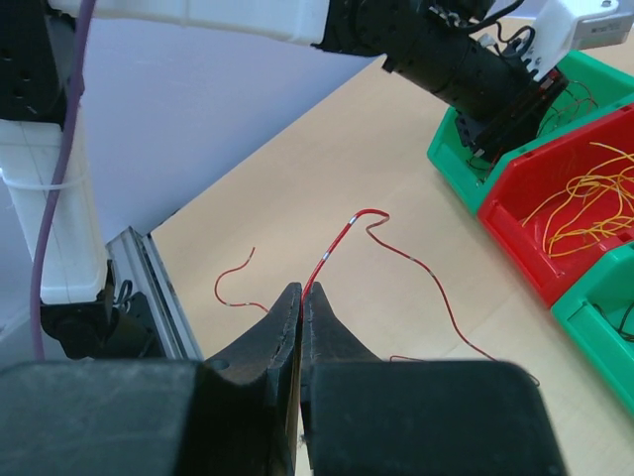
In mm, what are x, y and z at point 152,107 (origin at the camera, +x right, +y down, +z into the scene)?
(-275, -219, 641)

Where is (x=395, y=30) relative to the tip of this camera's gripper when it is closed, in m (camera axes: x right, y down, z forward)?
(0.064, -0.180, 0.148)

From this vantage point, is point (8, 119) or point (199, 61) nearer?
point (8, 119)

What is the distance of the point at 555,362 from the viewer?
1.007ft

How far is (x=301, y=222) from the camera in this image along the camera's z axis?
1.769ft

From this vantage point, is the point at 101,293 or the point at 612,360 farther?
the point at 101,293

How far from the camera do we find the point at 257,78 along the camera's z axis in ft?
2.307

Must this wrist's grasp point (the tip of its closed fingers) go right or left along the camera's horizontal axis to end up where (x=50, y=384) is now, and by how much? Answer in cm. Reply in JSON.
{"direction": "left", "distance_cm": 1.8}

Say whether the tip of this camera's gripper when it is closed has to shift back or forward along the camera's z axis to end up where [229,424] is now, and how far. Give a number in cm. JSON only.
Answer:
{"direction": "back", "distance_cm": 10.7}

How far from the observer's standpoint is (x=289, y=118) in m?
0.773

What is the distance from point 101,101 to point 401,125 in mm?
464

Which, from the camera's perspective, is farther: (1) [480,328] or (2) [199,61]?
(2) [199,61]

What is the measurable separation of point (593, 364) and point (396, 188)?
0.291 meters

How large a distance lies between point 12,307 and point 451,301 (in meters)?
0.749

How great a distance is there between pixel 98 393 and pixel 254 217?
1.863 feet

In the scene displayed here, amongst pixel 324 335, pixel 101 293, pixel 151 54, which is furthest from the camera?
pixel 151 54

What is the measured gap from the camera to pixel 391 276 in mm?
423

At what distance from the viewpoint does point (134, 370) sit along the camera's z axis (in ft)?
0.111

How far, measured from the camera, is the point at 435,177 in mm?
488

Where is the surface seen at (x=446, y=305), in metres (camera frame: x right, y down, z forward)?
(0.122, 0.063, 0.376)

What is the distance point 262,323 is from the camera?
101 millimetres

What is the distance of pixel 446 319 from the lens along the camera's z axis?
1.204 ft

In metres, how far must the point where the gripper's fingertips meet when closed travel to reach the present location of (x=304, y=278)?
0.325

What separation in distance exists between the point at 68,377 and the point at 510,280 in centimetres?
38.8

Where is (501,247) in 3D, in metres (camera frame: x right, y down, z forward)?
(0.167, 0.006, 0.356)

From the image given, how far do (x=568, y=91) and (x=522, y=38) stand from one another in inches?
4.53

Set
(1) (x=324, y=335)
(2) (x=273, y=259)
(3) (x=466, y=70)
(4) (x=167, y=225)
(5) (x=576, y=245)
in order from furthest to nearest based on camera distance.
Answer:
1. (4) (x=167, y=225)
2. (2) (x=273, y=259)
3. (5) (x=576, y=245)
4. (3) (x=466, y=70)
5. (1) (x=324, y=335)
